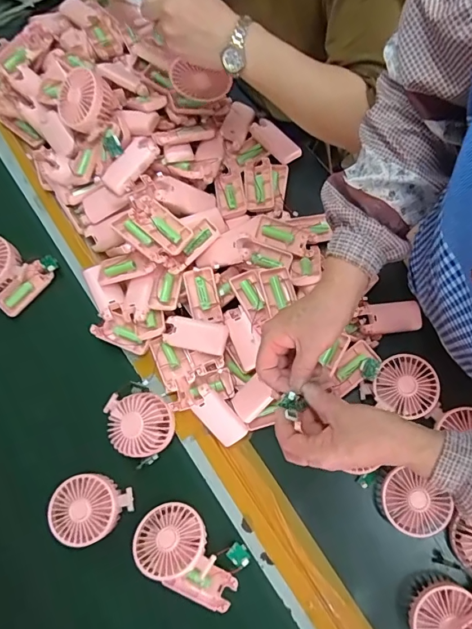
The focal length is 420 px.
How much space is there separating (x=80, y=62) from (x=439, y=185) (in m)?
0.711

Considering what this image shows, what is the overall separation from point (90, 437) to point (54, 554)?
0.643ft

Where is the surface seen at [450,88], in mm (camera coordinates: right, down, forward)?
(161, -165, 297)

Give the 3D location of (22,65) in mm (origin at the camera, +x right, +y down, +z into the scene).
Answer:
(-366, -442, 841)

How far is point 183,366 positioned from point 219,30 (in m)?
0.432

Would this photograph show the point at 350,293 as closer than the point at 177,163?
Yes

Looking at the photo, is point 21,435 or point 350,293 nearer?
point 350,293

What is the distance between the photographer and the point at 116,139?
2.216 feet

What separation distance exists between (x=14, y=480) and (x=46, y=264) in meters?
0.374

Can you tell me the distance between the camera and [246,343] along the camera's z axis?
0.602m

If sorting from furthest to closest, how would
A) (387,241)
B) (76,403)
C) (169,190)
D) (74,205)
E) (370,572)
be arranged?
1. (76,403)
2. (74,205)
3. (169,190)
4. (370,572)
5. (387,241)

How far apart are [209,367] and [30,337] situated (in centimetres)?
35.5

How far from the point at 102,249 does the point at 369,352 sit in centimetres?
45.7

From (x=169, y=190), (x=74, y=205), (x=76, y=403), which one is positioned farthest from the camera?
(x=76, y=403)

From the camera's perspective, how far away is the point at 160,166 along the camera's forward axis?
0.681 metres

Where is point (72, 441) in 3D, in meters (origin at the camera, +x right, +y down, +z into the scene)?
(-0.288, 0.239, 0.818)

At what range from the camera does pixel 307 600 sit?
518 millimetres

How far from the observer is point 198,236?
63.7 centimetres

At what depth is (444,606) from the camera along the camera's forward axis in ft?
1.550

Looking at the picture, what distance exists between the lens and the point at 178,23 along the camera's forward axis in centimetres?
51.0

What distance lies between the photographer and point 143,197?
25.98 inches

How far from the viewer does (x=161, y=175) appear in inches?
25.92

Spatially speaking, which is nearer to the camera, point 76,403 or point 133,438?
point 133,438
